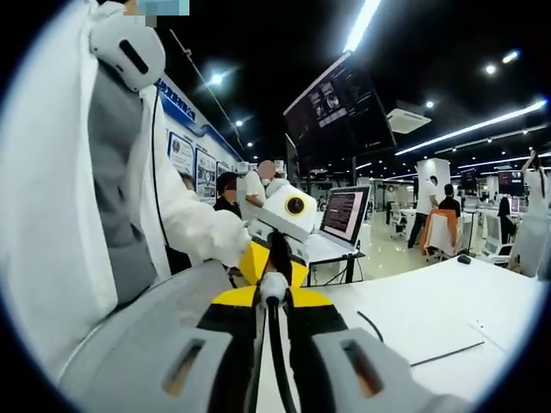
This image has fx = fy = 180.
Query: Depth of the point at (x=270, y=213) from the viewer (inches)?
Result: The camera is 9.8 in from the point at (x=270, y=213).
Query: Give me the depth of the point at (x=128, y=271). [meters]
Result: Roughly 0.163 m.
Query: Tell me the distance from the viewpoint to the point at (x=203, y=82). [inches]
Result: Depth: 84.8 in.
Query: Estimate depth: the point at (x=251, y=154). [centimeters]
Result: The point at (x=251, y=154) sits about 512.7 cm away.
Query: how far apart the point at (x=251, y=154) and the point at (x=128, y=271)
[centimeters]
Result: Close to 525.4 cm.
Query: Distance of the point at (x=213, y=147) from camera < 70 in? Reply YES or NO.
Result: NO
